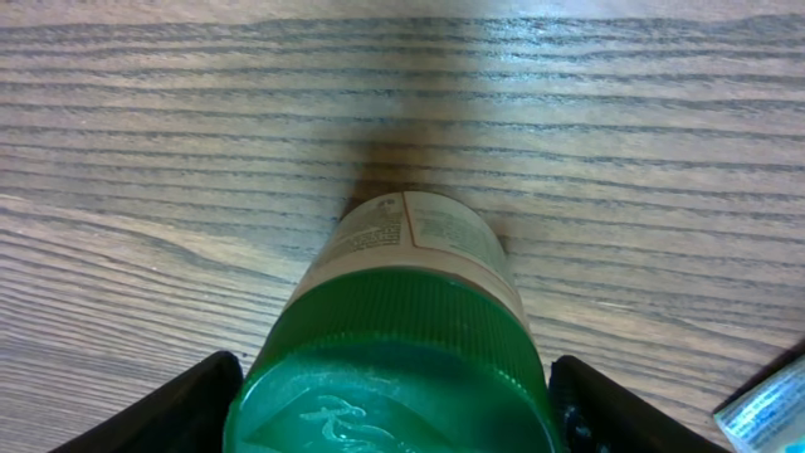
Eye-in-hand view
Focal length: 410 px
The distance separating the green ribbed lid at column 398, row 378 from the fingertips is 2.9 cm.
